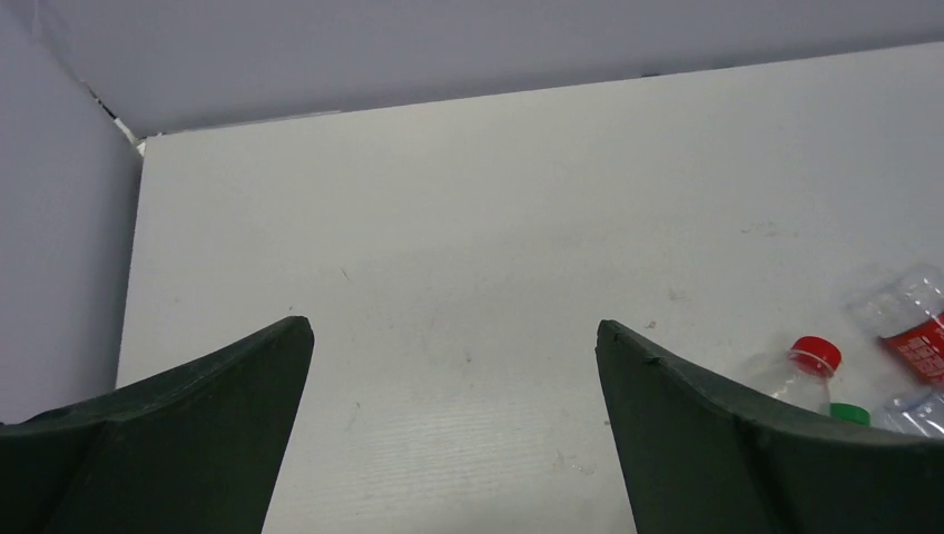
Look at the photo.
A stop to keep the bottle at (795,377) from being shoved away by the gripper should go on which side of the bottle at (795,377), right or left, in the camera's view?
right
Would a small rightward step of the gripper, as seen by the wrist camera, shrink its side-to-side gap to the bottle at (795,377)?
yes
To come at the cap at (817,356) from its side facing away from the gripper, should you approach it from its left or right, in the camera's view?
right
